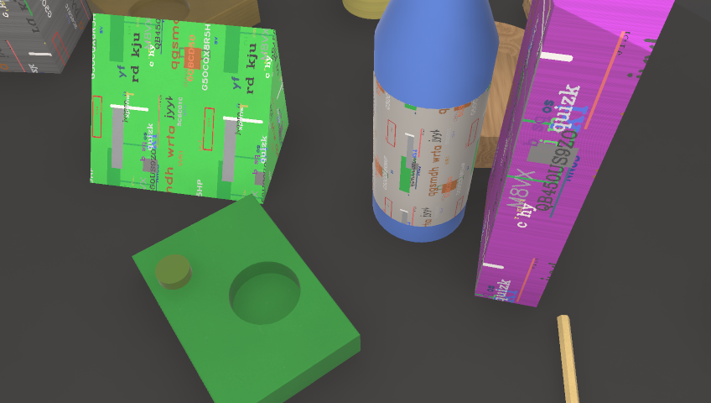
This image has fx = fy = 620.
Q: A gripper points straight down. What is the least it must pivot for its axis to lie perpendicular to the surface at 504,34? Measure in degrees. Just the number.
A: 89
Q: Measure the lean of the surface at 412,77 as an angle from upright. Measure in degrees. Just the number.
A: 2
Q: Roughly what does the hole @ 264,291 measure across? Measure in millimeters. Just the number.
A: 35
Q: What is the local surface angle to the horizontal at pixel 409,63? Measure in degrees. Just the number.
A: 68
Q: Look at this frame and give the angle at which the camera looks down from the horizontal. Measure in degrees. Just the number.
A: 52
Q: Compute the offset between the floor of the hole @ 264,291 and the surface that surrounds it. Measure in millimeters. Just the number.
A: 11
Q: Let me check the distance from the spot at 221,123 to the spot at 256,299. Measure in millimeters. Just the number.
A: 105
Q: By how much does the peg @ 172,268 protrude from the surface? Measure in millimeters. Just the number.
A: 6
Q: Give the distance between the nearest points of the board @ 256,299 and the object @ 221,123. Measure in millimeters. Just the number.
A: 7
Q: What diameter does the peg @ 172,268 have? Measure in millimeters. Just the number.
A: 17
